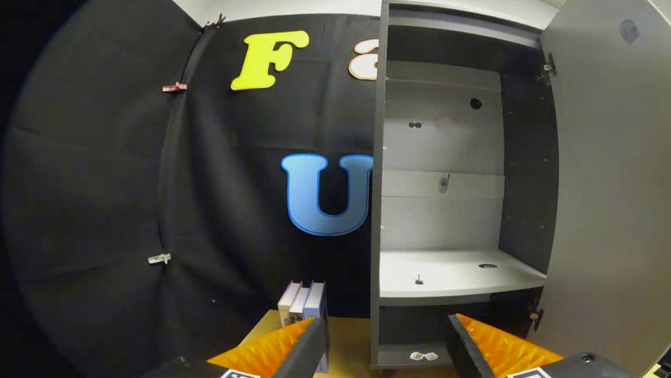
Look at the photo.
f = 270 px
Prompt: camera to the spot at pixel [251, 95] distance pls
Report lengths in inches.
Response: 34.9 in

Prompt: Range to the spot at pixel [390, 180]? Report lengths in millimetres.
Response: 671 mm

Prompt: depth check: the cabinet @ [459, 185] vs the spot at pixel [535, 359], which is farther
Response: the cabinet @ [459, 185]

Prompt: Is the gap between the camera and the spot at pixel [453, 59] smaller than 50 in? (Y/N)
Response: Y

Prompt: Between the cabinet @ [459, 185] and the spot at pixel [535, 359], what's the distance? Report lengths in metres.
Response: 0.642 m

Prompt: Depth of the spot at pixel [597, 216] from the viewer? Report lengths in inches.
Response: 9.6 in

